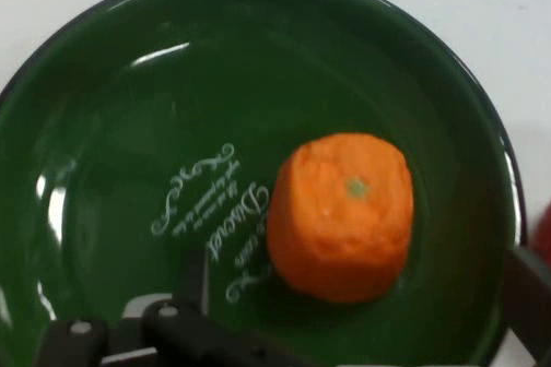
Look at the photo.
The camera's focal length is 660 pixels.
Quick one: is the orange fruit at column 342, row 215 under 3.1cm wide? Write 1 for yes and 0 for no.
0
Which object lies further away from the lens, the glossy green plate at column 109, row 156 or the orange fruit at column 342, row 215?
glossy green plate
